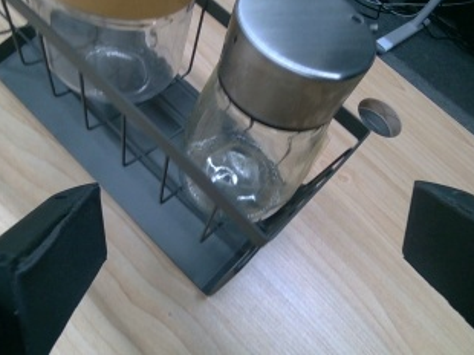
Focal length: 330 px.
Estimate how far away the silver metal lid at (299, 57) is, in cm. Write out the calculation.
Physical size ≈ 4.5 cm
Endpoints: (227, 39), (362, 73)
Size in the image = √((362 - 227)² + (73 - 39)²) = 139 px
Depth = focal length × physical size / size in the image = 330 × 4.5 / 139 = 10.7 cm
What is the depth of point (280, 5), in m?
0.11
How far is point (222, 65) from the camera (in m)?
0.12
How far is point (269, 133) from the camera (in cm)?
12.2
